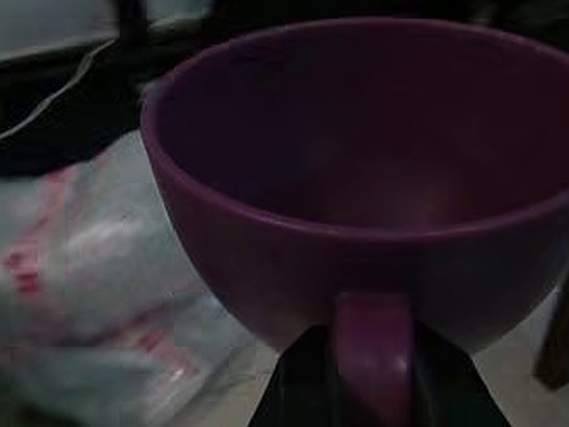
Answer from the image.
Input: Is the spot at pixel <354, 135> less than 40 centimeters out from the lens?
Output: yes
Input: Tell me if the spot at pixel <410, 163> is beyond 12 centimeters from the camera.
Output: yes
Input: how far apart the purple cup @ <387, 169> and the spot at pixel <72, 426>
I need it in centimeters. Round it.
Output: about 84 centimeters
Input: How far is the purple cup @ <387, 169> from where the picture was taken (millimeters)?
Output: about 181 millimeters
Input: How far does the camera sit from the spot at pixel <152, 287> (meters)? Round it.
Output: about 0.90 meters
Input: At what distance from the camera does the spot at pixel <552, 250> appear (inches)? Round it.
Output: about 4 inches
